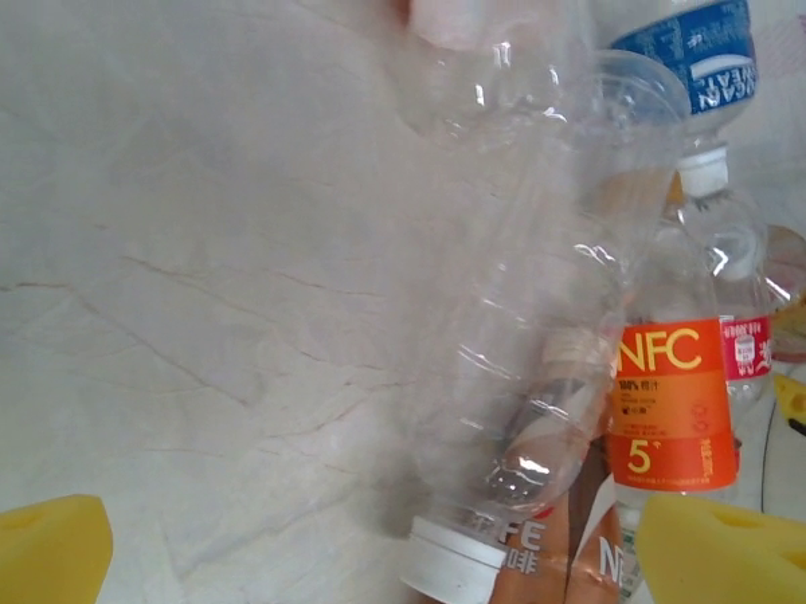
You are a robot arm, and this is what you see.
end effector lateral offset to the orange NFC-labelled bottle at pixel column 658, row 416 = right: 13 cm
